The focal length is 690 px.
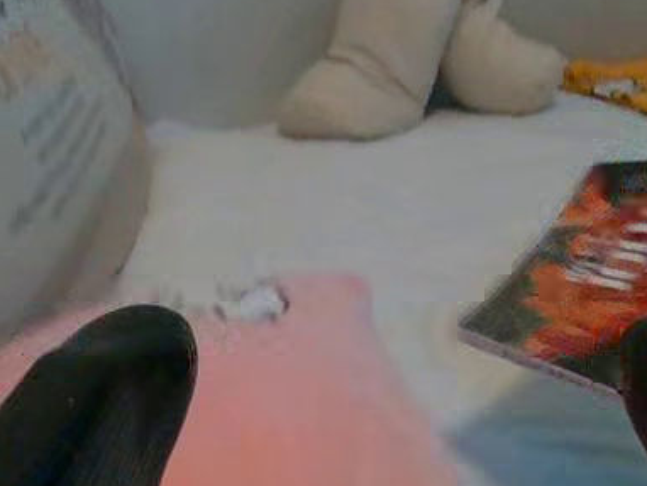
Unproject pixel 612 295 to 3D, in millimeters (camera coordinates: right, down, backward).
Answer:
(147, 27, -346)

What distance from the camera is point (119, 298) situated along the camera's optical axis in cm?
63.9

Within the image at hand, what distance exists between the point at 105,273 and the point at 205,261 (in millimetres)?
110

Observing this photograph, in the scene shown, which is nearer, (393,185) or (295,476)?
(295,476)

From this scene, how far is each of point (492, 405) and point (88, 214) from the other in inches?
15.30

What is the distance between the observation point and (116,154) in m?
0.81

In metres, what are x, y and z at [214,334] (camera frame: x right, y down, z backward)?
(-0.049, 0.041, -0.312)

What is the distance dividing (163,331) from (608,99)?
3.940 feet

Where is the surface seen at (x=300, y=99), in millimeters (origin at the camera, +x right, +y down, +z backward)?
(-33, -214, -1057)

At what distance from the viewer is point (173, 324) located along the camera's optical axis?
9.9 cm

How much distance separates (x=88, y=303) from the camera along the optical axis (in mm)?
557

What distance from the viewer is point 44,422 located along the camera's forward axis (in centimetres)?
6.9

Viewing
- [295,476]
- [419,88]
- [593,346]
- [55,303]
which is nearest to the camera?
[295,476]

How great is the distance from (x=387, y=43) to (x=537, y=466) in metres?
0.79

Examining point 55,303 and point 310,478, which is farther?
point 55,303

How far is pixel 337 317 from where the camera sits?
354 millimetres

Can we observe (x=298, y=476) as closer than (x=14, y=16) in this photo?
Yes

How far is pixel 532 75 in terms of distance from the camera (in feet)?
3.58

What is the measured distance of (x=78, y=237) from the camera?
0.58 m

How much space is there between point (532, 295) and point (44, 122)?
0.43 metres

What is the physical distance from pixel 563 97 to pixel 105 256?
34.53 inches

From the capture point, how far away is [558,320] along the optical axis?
1.172 ft

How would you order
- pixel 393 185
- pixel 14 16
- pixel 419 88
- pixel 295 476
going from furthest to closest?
pixel 419 88
pixel 393 185
pixel 14 16
pixel 295 476
